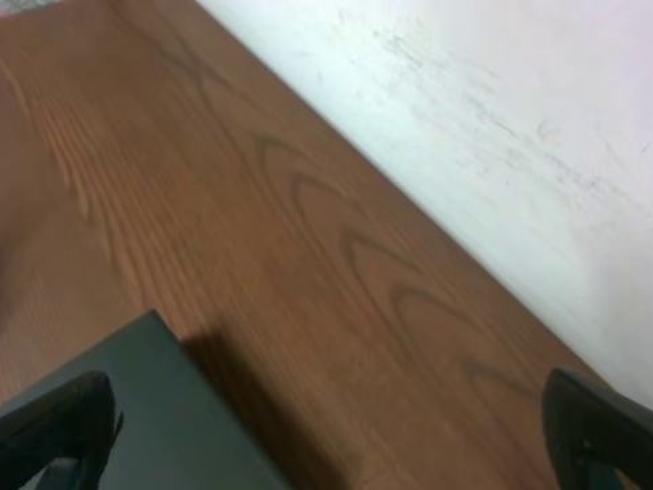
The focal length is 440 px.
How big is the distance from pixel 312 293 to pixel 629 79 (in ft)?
1.152

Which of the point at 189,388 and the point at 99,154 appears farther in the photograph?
the point at 99,154

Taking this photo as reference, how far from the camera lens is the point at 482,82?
1.508 ft

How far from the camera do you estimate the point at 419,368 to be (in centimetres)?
45.6

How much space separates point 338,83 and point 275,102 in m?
0.106

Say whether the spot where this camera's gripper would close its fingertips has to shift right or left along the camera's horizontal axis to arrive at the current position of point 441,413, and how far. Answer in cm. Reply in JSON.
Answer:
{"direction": "right", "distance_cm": 11.3}

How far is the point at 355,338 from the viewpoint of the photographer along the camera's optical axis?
18.49 inches

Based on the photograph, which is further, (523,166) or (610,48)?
(523,166)

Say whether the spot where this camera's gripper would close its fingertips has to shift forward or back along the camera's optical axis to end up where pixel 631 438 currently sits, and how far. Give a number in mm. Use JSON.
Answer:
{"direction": "back", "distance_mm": 27}

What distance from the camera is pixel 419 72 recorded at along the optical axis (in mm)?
516

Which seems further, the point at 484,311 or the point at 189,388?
the point at 484,311

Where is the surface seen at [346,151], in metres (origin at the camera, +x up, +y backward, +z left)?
(0.132, -0.627, -0.028)

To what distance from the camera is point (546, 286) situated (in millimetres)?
500

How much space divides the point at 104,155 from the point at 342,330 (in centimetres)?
40.1

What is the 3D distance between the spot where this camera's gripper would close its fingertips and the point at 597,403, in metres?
0.052

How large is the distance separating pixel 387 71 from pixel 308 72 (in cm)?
16.6

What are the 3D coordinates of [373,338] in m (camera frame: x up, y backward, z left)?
(-0.099, -0.471, -0.050)

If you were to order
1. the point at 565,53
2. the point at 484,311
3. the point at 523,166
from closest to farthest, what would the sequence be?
the point at 565,53 < the point at 523,166 < the point at 484,311

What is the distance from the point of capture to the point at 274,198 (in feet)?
1.873

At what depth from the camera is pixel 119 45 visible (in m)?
0.736

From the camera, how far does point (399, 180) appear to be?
60.7 centimetres

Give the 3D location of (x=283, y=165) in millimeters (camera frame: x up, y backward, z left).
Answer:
(109, -604, 59)

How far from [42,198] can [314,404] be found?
423mm

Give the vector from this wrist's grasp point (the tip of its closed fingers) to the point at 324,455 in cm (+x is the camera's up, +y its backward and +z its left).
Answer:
(-15.8, -30.8, 0.1)

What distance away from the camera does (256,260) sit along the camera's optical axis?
51.6cm

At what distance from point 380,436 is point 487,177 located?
30.2cm

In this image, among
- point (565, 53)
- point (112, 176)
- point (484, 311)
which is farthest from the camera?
point (112, 176)
